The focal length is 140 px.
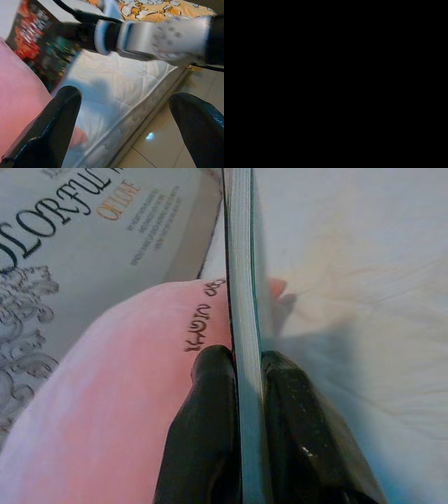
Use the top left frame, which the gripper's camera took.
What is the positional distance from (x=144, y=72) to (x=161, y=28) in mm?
274

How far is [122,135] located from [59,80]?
27.1cm

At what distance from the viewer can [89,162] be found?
320mm

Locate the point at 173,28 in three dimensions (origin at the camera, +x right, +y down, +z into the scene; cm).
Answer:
(7.3, -6.7, 17.0)

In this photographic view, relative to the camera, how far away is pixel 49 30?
25.4 cm

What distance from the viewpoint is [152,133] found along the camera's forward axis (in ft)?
3.016

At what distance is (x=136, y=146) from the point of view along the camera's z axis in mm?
857

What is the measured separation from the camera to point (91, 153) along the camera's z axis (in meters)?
0.315

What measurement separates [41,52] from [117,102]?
214mm

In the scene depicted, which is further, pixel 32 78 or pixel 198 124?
pixel 32 78

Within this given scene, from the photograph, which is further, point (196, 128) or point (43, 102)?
point (43, 102)

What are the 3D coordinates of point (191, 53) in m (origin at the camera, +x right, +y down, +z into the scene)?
(0.094, -0.036, 0.167)

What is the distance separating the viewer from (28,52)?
0.276 metres

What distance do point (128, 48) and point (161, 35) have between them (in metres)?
0.048

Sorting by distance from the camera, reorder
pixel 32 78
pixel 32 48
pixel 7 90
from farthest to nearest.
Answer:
1. pixel 32 48
2. pixel 32 78
3. pixel 7 90

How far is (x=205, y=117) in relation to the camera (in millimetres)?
70

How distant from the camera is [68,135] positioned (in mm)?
80

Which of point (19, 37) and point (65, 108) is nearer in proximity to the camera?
point (65, 108)

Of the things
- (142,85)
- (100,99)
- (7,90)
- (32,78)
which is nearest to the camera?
(7,90)

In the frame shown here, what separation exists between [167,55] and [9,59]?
9.58 inches

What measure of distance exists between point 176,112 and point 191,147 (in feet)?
0.076

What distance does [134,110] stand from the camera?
0.437 m

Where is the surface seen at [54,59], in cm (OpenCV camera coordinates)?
(-10.7, -4.4, 25.7)
